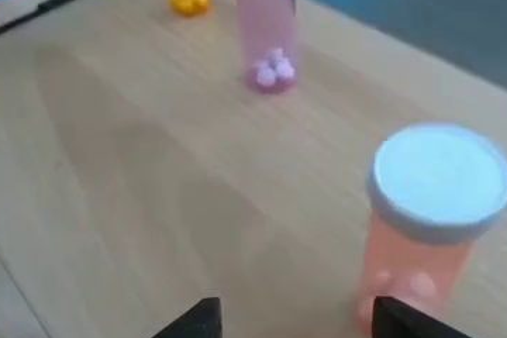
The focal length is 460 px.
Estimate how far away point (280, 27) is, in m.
0.18
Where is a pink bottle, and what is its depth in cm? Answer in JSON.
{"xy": [266, 40], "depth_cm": 18.6}
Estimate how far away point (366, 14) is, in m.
1.99
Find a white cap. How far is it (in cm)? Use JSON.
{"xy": [441, 179], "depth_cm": 8.1}
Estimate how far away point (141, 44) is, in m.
0.23
